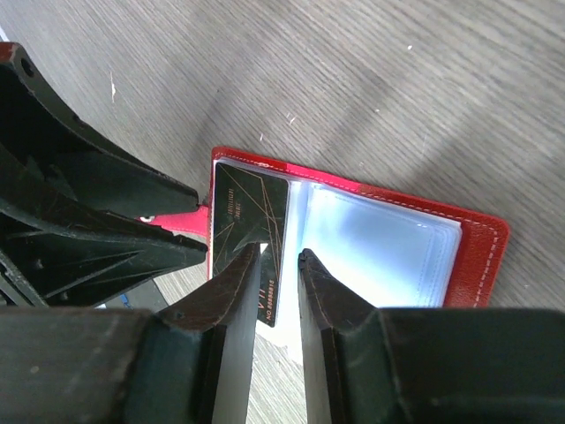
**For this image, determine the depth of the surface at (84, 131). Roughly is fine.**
17 centimeters.

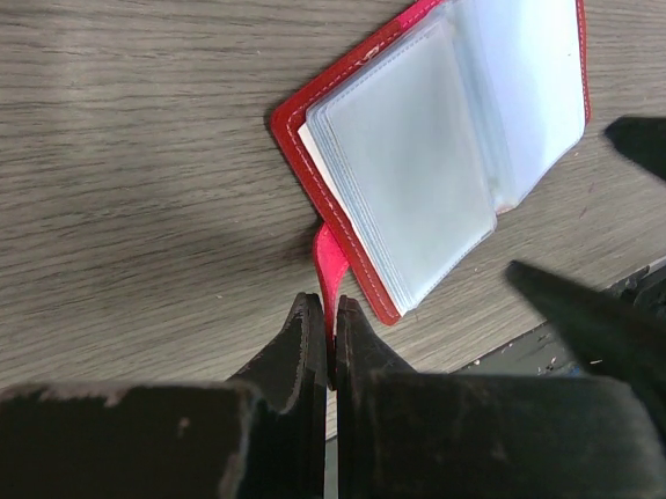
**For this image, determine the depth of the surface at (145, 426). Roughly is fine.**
3 centimeters.

